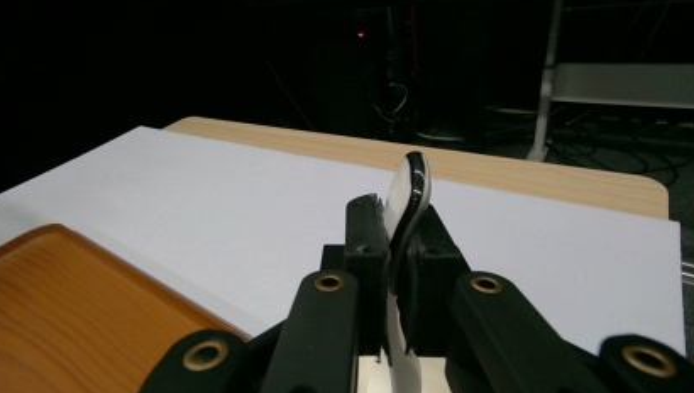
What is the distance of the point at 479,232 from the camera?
1.020 ft

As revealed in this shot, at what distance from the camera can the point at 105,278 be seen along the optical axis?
1.140ft

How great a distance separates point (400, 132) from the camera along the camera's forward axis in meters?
1.80

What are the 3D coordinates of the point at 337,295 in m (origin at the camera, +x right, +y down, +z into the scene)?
(-0.002, 0.018, 0.065)

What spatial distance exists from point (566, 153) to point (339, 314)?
1.85 m

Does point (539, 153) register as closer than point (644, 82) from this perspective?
No

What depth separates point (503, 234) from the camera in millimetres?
305

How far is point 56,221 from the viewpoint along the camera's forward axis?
46.5 centimetres

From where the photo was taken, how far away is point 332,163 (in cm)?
45.7

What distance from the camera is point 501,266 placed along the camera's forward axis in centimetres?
27.7

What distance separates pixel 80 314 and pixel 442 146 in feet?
5.45

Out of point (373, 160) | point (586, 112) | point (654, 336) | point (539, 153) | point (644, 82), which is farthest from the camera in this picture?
point (586, 112)

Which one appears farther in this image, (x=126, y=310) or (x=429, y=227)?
(x=126, y=310)

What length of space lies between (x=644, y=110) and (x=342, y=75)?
1350mm

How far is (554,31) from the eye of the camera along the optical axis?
1295mm

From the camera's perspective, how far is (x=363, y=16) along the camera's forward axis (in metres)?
1.42

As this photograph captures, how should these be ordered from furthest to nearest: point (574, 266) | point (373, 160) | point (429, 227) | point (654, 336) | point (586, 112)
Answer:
1. point (586, 112)
2. point (373, 160)
3. point (574, 266)
4. point (654, 336)
5. point (429, 227)

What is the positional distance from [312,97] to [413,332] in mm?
1599

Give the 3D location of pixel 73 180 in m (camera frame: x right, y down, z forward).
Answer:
(-0.418, -0.025, 0.563)

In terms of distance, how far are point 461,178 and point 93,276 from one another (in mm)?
391

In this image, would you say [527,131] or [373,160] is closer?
[373,160]

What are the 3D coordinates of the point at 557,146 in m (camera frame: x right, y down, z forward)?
(0.967, -0.229, 1.669)

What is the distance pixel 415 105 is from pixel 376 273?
182.2cm
